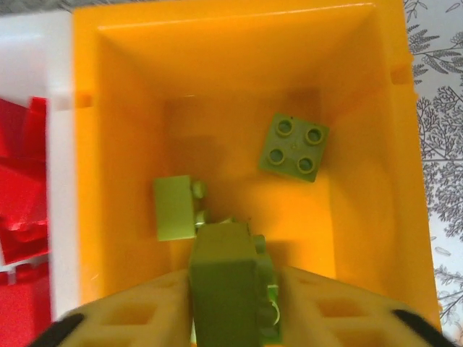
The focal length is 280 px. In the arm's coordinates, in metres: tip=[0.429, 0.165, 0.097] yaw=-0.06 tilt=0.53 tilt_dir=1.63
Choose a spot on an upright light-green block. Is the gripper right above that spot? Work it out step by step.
Upright light-green block: pixel (231, 282)
Going straight down, the gripper lands at: (237, 280)
Gap right in the image ≈ 0.000 m
Gap up in the image ≈ 0.004 m
Image right, in the arm's axes = (cos(yaw), sin(yaw)) = (cos(-0.06), sin(-0.06)) = (0.998, -0.060)
Image up, in the arm's axes = (-sin(yaw), cos(yaw)) = (0.060, 0.998)
Move = gap right × image right + gap up × image up = 0.000 × (0.998, -0.060) + 0.004 × (0.060, 0.998) = (0.000, 0.004) m
Target = tip + move = (0.429, 0.165) + (0.000, 0.004) = (0.429, 0.169) m
Distance to move = √(0.000² + 0.004²) = 0.004 m
Lined up (within 0.02 m)? 0.004 < 0.02, so yes
